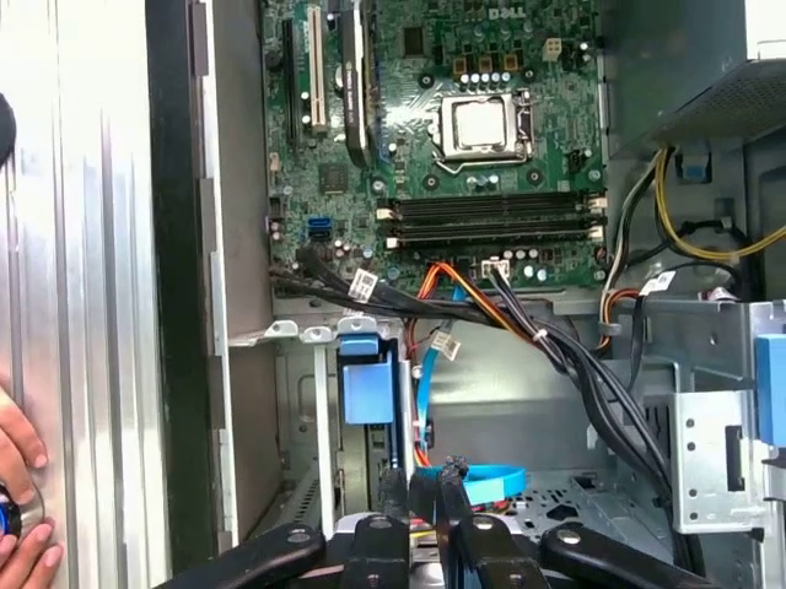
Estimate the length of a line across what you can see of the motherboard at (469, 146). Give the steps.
True size ≈ 24.4 cm
Endpoints: (267, 146), (601, 146)
Size in pixels = 601 - 267 = 334 px
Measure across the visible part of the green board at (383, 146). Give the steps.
True size ≈ 24.3 cm
Endpoints: (267, 146), (599, 146)
Size in pixels = 599 - 267 = 332 px
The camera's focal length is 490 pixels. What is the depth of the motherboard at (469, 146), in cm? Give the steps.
Depth = focal length × true size / size in pixels = 490 × 24.4 / 334 = 35.8 cm
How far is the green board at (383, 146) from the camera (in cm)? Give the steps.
Depth = focal length × true size / size in pixels = 490 × 24.3 / 332 = 35.9 cm
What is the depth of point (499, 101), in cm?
34.9
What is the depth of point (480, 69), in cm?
35.1
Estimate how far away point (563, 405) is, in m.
0.37
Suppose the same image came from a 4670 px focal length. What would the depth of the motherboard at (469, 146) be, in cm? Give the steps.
Depth = focal length × true size / size in pixels = 4670 × 24.4 / 334 = 341.2 cm
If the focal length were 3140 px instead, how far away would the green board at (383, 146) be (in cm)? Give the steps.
Depth = focal length × true size / size in pixels = 3140 × 24.3 / 332 = 229.8 cm
